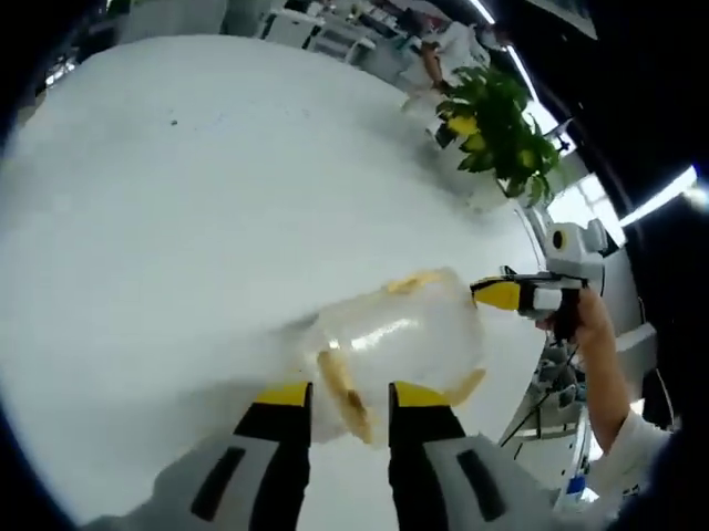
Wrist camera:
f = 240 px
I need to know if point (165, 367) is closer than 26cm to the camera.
Yep.
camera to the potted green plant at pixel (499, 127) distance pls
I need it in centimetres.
The camera is 32.2cm from the potted green plant at pixel (499, 127).
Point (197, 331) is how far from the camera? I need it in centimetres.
The camera is 14.9cm from point (197, 331).
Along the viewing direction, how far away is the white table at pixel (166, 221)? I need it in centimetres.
The white table at pixel (166, 221) sits about 16.0cm away.
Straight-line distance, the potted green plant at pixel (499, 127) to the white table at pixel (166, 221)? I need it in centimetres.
Somewhere around 54.4cm.
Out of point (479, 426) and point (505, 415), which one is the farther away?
Point (505, 415) is deeper.
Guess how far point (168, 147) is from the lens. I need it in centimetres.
Looks like 17.8cm.
